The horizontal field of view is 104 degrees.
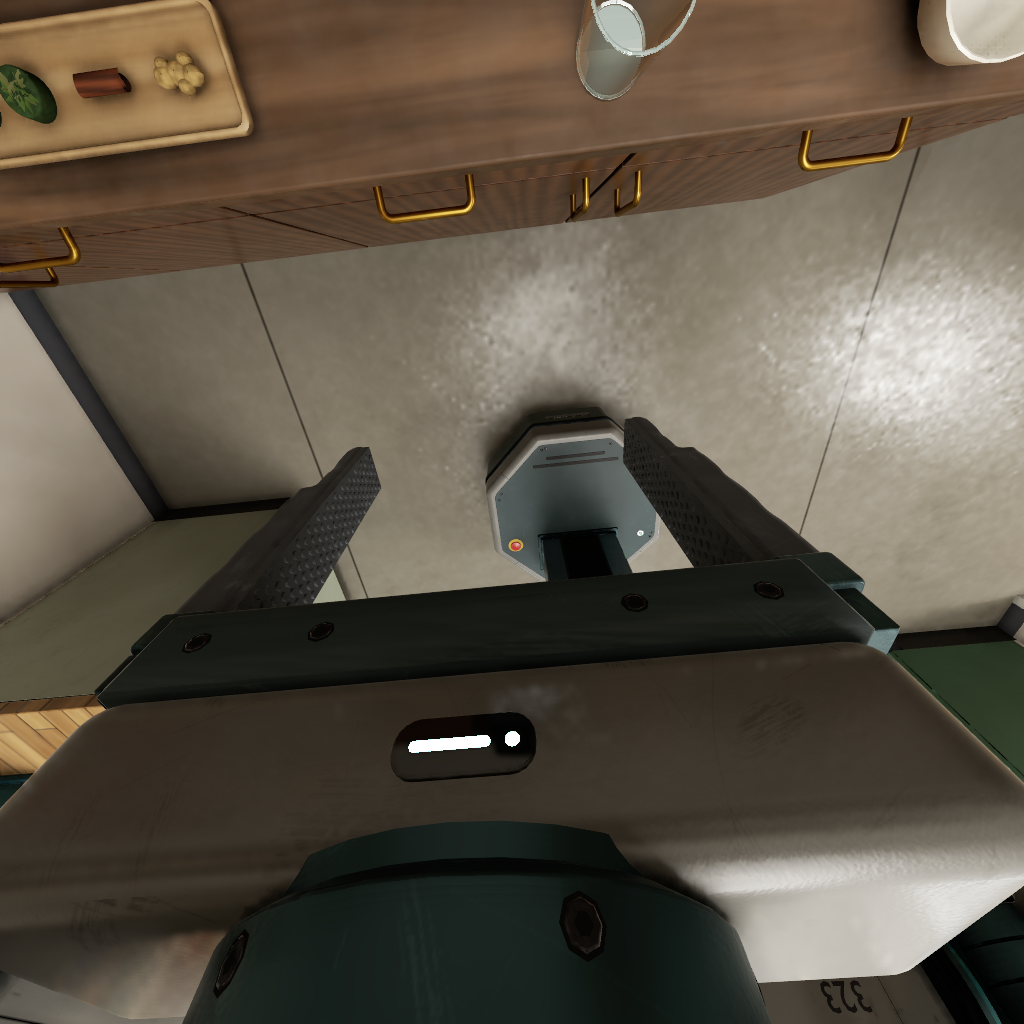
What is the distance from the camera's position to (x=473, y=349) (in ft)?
4.061

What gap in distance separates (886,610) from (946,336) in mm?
1217

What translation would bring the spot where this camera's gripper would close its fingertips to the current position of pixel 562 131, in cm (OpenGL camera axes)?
(5.2, 31.1, -15.0)

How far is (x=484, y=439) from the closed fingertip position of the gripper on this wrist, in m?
1.202

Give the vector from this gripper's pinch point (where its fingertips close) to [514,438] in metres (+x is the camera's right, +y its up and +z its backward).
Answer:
(0.015, 0.207, -1.075)

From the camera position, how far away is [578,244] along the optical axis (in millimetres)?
1107

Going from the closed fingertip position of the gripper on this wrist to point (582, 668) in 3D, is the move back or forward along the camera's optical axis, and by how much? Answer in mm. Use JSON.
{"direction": "back", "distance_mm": 145}

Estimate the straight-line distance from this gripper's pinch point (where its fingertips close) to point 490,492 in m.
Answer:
0.997

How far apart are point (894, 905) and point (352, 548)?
5.597ft

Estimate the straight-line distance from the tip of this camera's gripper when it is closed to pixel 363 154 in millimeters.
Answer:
357

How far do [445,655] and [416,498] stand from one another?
1472 millimetres

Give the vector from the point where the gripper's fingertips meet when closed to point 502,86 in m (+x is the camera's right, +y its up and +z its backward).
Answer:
(-0.001, 0.335, -0.135)

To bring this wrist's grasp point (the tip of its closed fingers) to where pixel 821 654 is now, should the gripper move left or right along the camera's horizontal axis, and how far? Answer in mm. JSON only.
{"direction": "right", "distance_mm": 53}

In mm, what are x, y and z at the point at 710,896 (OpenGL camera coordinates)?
(21, -41, -42)

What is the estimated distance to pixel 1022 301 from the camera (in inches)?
47.20

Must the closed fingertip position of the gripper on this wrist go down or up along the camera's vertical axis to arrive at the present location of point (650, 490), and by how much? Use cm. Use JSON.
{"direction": "down", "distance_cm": 2.1}

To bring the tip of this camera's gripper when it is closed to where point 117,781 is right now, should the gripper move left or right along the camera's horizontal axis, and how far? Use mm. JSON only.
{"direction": "left", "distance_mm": 46}

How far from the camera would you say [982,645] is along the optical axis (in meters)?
1.808

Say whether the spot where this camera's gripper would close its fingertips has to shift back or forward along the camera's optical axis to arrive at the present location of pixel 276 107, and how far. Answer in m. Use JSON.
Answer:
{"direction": "forward", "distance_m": 0.139}

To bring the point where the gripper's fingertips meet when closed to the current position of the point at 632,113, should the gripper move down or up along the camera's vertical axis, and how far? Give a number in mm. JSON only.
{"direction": "up", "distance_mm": 322}
